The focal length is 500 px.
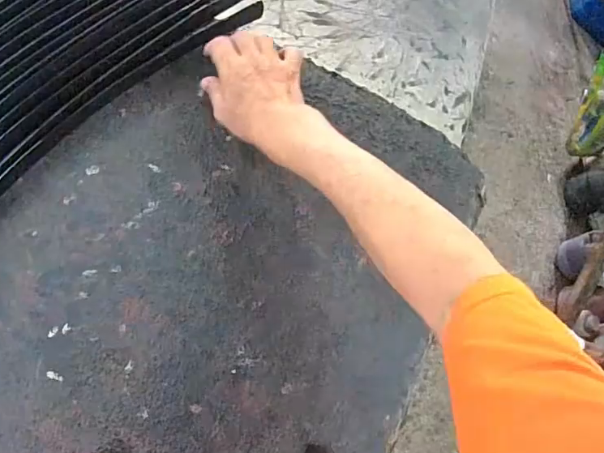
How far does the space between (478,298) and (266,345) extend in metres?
0.233

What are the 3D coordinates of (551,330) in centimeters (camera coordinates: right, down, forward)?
(15.6, 5.5, 27.7)

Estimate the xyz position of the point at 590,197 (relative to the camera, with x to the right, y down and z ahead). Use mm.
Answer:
(1094, -164, 1668)

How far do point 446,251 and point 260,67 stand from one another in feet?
0.842

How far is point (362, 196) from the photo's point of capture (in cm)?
39.5

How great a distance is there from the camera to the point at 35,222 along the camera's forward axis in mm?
451

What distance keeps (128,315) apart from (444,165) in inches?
15.66

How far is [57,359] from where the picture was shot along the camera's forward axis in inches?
16.49

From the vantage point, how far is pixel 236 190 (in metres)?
0.516

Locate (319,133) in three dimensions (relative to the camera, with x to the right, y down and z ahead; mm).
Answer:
(17, -82, 438)

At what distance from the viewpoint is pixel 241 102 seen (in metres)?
0.465

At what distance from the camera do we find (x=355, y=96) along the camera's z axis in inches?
23.10

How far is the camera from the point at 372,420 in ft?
1.564

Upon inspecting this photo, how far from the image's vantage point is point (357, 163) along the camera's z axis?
0.409 metres

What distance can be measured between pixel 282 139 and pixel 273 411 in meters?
0.256

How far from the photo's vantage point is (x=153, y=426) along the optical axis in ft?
1.393
